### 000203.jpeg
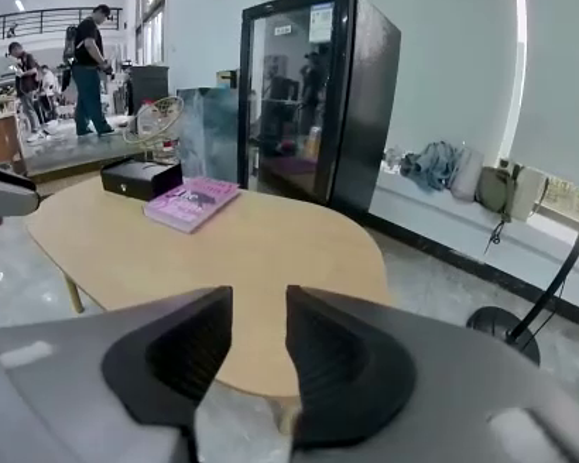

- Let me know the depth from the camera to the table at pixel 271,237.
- Approximately 48.9 cm.
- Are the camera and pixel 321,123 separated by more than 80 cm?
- Nope.
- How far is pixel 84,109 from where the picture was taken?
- Approximately 164.7 cm.
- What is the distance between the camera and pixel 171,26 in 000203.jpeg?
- Approximately 191.8 cm.
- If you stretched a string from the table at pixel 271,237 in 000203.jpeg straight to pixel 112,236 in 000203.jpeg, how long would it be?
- Approximately 37.1 cm.
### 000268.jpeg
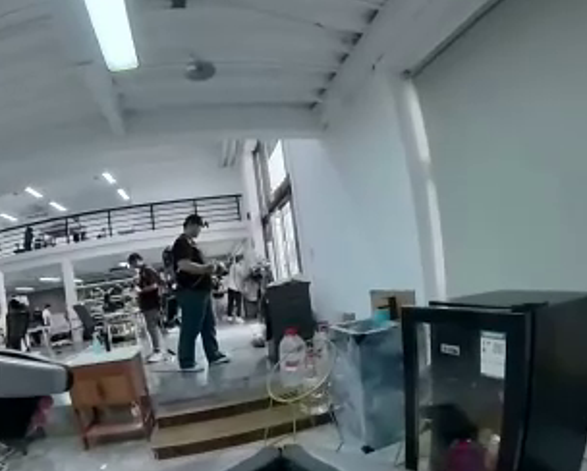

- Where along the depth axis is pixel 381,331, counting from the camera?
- Approximately 169.2 cm.
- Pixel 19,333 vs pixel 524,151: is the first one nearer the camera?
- Nope.
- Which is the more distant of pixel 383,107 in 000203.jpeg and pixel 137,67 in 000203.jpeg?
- Pixel 137,67 in 000203.jpeg.
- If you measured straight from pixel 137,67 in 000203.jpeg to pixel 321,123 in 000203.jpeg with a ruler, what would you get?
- Approximately 269.4 cm.
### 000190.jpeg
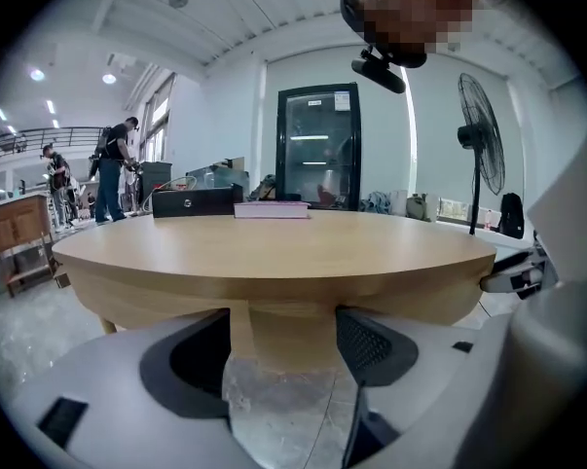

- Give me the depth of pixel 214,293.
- Approximately 7.5 cm.
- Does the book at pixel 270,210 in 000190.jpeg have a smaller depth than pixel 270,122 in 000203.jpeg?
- Yep.
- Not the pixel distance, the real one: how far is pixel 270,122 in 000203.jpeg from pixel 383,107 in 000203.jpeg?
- Approximately 42.2 cm.
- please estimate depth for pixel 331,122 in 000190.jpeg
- Approximately 55.5 cm.
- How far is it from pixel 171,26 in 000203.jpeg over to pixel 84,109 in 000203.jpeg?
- Approximately 181.5 cm.
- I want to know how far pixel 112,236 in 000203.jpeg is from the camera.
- Approximately 39.6 cm.
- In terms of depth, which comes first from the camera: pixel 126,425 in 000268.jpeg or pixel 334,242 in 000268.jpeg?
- Pixel 126,425 in 000268.jpeg.
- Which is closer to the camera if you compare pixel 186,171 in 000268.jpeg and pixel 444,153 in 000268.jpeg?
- Pixel 444,153 in 000268.jpeg.
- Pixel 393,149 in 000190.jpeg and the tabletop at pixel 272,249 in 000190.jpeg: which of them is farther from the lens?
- Pixel 393,149 in 000190.jpeg.
